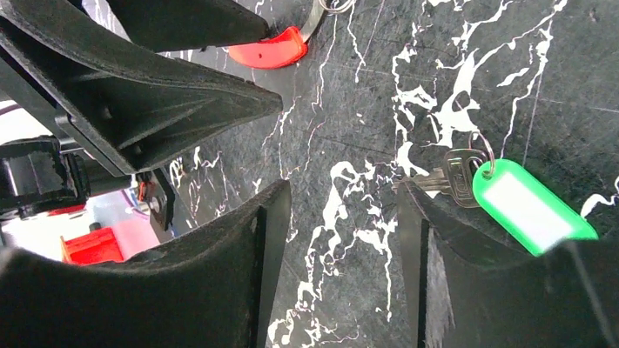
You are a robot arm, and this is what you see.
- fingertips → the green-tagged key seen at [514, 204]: 65 mm
